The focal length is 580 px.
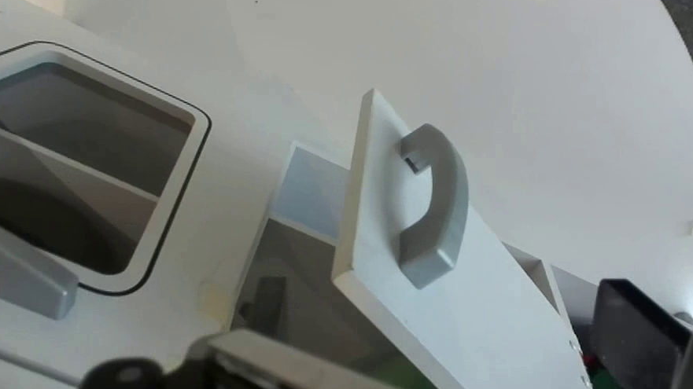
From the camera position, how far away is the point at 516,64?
1.625 feet

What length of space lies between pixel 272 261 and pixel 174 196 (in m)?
0.087

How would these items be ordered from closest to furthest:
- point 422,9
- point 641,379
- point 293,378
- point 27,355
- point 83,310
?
1. point 293,378
2. point 641,379
3. point 27,355
4. point 83,310
5. point 422,9

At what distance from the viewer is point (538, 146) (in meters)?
0.529

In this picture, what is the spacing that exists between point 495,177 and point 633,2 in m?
0.180

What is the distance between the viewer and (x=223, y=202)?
0.360m

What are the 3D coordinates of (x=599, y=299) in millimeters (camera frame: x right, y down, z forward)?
(70, 29, 160)

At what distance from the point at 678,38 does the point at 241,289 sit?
15.89 inches

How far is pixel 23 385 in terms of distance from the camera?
21.3 centimetres

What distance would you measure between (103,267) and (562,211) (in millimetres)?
425

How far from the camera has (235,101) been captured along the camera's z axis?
534 mm

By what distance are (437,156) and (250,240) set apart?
129 millimetres

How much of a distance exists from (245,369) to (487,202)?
0.478 metres

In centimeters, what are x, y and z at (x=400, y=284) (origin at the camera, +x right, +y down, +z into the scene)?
(2.0, 3.4, 21.6)

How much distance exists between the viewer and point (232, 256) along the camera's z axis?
32.2 centimetres

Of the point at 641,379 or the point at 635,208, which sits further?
the point at 635,208

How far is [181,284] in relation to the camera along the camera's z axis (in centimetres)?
28.8

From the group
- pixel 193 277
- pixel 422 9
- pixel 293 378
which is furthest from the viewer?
pixel 422 9

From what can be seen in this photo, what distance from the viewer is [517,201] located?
21.88 inches

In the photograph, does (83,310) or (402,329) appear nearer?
(402,329)

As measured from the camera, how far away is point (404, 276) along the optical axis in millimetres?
222

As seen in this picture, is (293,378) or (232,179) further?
(232,179)

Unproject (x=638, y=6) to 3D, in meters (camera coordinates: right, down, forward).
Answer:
(0.229, -0.148, 0.466)
